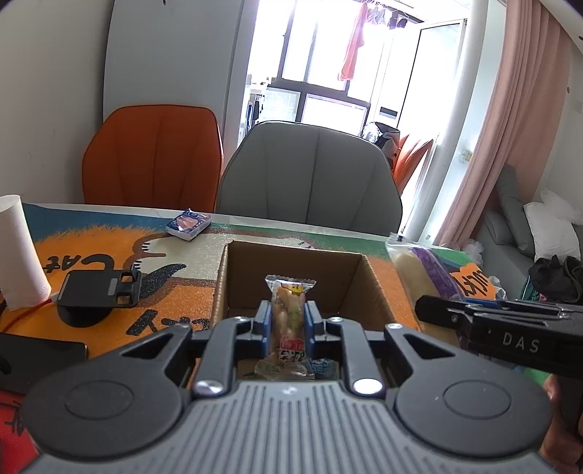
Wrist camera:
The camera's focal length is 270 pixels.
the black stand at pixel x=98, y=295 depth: 10.6 in
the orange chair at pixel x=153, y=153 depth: 29.2 in
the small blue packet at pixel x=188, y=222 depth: 17.6 in
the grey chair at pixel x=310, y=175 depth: 27.7 in
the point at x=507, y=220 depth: 62.3 in
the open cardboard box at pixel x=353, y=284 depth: 12.5 in
